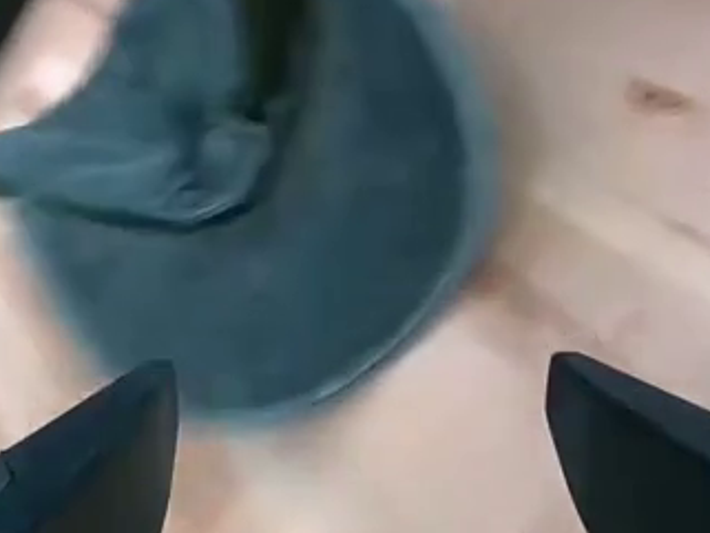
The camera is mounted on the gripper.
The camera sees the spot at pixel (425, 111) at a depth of 21.3 centimetres.
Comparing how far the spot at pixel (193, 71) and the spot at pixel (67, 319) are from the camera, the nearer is the spot at pixel (67, 319).
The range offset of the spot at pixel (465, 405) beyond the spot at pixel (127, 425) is 13.3 centimetres.
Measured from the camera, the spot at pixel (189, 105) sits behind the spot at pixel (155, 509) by 21.2 centimetres.
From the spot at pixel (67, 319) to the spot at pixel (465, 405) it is 13.7 centimetres.
